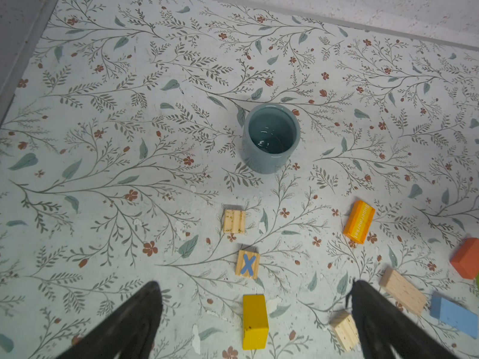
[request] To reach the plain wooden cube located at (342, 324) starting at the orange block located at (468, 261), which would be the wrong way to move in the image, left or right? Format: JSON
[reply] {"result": "right"}
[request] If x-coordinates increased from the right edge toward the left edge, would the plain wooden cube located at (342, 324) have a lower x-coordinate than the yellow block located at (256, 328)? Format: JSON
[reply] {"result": "yes"}
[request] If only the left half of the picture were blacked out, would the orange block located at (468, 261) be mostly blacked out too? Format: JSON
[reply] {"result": "no"}
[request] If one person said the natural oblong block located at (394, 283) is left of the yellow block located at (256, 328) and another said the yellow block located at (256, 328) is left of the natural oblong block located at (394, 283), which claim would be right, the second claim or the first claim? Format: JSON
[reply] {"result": "the second claim"}
